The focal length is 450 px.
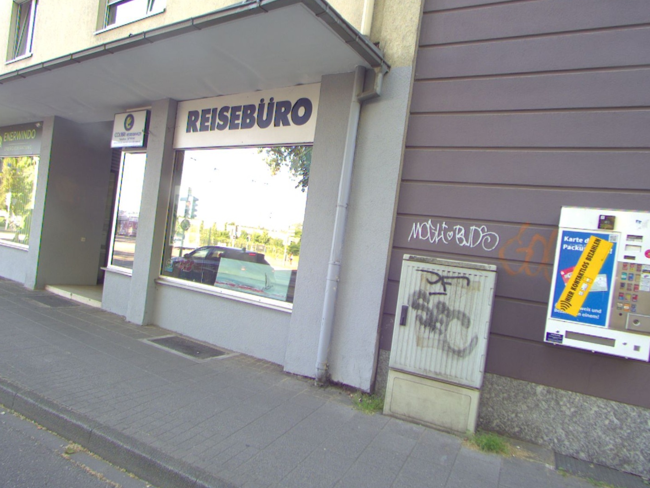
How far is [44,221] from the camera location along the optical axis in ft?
26.7

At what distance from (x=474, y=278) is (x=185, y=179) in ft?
13.9

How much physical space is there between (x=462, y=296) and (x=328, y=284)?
1311mm

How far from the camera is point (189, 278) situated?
676 centimetres

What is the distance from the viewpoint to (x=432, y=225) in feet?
14.1

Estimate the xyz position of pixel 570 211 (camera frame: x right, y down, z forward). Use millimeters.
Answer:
(1878, -233, 3643)

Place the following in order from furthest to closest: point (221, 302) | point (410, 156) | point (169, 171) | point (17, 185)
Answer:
point (17, 185), point (169, 171), point (221, 302), point (410, 156)

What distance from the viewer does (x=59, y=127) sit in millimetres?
8221

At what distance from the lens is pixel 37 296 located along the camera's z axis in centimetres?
760

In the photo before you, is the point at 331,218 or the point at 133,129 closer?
the point at 331,218

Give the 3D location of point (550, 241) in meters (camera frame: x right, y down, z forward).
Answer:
(1.86, -0.01, 3.92)

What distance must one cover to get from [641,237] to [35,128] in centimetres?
998

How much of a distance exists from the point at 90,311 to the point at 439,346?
5544 millimetres

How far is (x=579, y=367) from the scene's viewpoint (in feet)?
12.3

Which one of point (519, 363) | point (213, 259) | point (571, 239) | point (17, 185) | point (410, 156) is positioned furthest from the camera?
point (17, 185)

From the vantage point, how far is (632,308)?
134 inches

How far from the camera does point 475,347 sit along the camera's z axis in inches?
148

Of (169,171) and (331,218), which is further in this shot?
(169,171)

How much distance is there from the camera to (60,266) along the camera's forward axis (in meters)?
8.44

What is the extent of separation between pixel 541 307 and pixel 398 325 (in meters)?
1.17

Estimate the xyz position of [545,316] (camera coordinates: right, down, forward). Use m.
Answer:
(1.81, 0.58, 3.87)

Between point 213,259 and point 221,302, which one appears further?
point 213,259

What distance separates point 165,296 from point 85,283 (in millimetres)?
3689
